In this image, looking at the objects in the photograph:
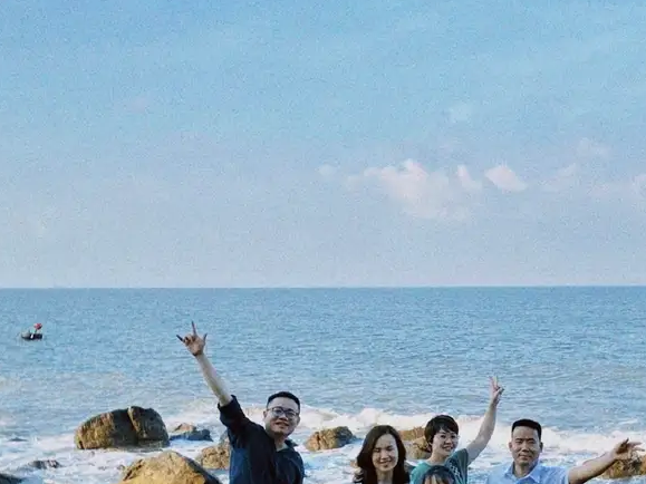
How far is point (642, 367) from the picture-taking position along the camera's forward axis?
62.1m

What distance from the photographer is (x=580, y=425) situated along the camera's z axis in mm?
40291

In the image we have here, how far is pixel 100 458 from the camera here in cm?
3509

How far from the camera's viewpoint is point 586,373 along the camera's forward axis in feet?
197

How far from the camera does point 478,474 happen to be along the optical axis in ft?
95.1

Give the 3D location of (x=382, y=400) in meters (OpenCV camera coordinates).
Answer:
(2.74, 7.41, 49.68)

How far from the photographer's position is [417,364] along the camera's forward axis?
69616mm

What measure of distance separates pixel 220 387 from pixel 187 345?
583mm

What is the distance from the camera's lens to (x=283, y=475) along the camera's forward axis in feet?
25.2

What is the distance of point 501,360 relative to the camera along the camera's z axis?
232 feet

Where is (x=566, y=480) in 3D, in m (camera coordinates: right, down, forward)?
(1.85, 1.82, 7.98)

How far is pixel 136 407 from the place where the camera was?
126 ft

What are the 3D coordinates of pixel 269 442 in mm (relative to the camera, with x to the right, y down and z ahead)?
(-380, 1437, 7699)

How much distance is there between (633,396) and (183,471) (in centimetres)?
2937
